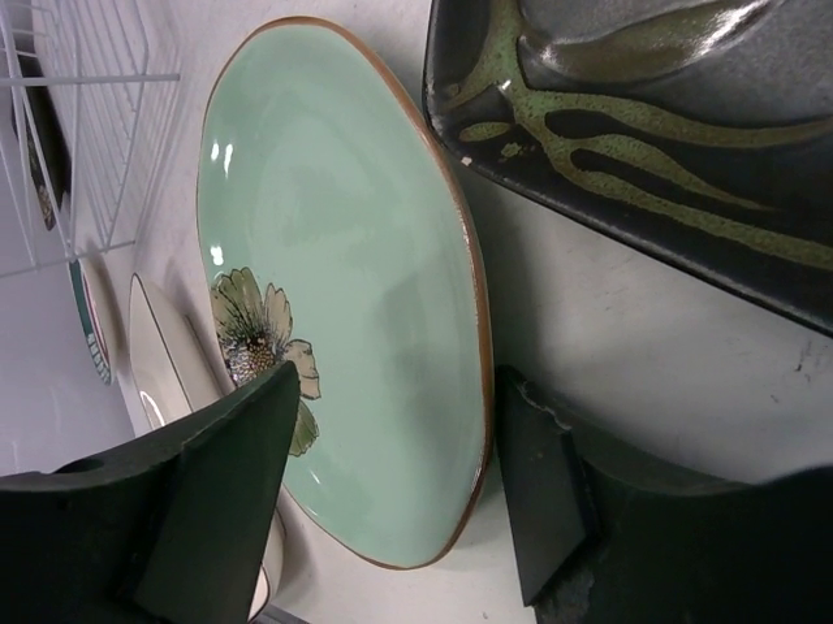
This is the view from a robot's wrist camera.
compared to the mint-green plate at (339,299), is the dark floral plate at (651,130) farther from or closer to the camera? Answer: closer
In the image, going from the dark floral plate at (651,130) to the mint-green plate at (339,299), is the direction up or down? Answer: down
Which direction, right or left, would a robot push the mint-green plate at (339,299) to get it to the dark floral plate at (651,130)? Answer: right
